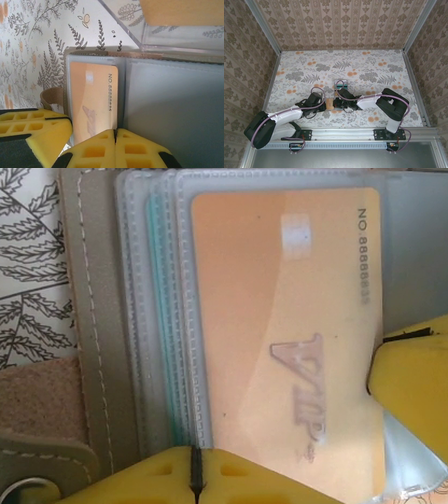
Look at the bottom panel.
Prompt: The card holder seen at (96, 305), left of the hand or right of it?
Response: Looks like left.

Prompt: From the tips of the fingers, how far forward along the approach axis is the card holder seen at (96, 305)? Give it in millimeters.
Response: Estimated 10 millimeters.

